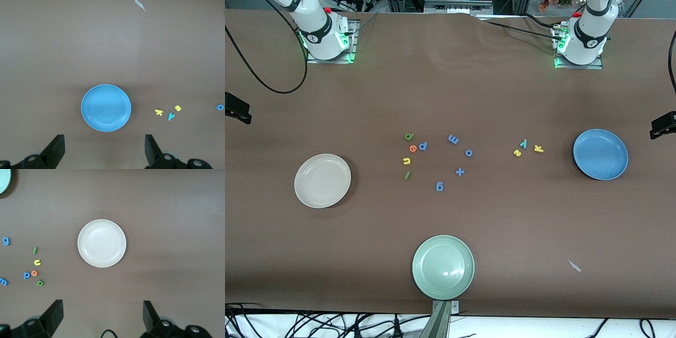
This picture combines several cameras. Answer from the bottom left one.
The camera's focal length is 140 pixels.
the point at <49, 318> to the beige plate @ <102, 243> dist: 0.47 m
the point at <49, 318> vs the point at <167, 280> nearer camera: the point at <49, 318>
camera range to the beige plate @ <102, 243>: 0.58 m
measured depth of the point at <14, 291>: 0.62 m
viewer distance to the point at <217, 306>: 0.64 m
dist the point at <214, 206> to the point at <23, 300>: 0.94 m
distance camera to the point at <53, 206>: 0.55 m
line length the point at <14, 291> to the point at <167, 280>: 0.70 m
